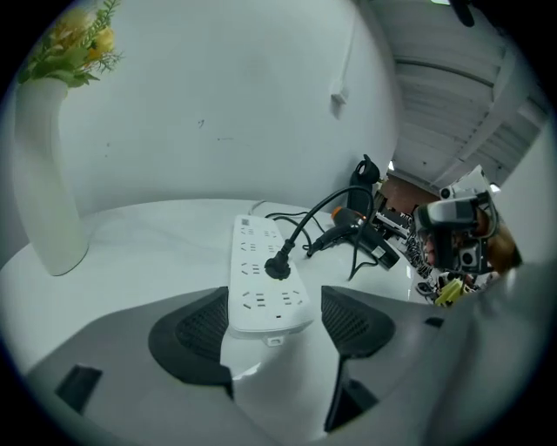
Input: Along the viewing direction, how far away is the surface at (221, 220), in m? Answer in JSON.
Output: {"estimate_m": 0.299}
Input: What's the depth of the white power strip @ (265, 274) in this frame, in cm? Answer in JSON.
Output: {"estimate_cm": 16.0}
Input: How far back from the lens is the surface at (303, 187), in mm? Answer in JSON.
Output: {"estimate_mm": 644}
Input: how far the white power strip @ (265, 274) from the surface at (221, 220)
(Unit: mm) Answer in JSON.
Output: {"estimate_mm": 197}
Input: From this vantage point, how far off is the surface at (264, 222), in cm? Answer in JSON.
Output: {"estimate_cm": 27.5}
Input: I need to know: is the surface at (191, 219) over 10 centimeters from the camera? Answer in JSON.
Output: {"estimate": true}
